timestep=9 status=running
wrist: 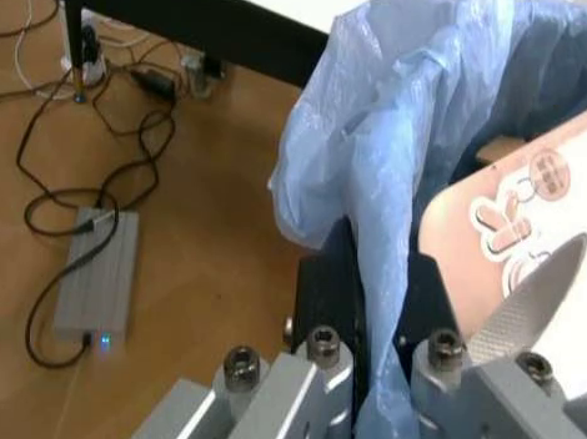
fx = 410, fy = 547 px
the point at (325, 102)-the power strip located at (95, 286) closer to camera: The point at (325, 102).
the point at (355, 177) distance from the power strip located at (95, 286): 0.912 meters.
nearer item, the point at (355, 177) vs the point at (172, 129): The point at (355, 177).
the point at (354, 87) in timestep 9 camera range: 0.151 meters.
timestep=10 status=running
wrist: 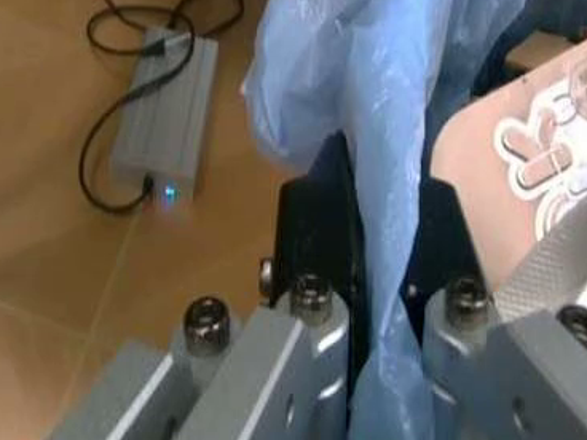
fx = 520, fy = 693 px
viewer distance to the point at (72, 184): 0.834 meters.
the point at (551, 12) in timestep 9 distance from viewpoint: 0.141 meters.
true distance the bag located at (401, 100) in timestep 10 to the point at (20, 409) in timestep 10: 0.723 meters.
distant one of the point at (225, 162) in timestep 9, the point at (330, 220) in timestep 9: The point at (225, 162) in timestep 9.
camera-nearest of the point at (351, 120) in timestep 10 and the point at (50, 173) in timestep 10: The point at (351, 120) in timestep 10.
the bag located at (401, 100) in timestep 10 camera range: 0.104 meters.
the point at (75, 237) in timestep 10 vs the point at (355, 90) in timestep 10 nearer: The point at (355, 90) in timestep 10.
